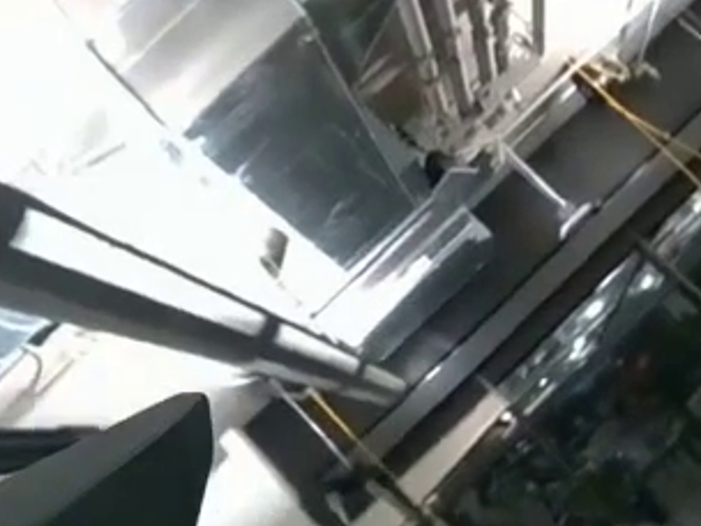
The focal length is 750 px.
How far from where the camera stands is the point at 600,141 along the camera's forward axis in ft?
15.755

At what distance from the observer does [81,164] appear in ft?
6.194

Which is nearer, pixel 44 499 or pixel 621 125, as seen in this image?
pixel 44 499

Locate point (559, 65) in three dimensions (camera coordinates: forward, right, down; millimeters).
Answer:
(4193, 1188, -1117)

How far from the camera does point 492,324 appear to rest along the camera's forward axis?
4.686 m

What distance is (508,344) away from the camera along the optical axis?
4.608 meters

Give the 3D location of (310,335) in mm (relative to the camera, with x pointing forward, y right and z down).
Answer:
(2991, -150, 287)

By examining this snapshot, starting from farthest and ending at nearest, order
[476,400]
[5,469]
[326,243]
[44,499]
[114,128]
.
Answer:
[476,400] → [326,243] → [114,128] → [5,469] → [44,499]

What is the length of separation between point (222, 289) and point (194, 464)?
2.040 meters

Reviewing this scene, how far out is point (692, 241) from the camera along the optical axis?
14.492ft

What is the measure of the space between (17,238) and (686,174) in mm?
4206

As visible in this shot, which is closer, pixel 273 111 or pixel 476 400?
pixel 273 111

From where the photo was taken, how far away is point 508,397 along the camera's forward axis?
14.771ft

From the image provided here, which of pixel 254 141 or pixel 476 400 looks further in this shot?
pixel 476 400

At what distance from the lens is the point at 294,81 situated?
202.5cm

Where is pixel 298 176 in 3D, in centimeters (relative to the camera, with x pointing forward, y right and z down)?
(243.0, -15.6, -27.2)

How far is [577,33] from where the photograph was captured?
13.528ft

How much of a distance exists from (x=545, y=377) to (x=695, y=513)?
1.141m

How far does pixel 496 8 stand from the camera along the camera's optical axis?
3.450m

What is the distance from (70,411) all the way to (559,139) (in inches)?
131.72

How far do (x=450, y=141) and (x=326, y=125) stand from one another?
1.668 meters

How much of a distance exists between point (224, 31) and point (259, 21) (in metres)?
0.090

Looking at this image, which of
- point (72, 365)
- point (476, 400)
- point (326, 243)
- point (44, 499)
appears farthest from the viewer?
point (476, 400)
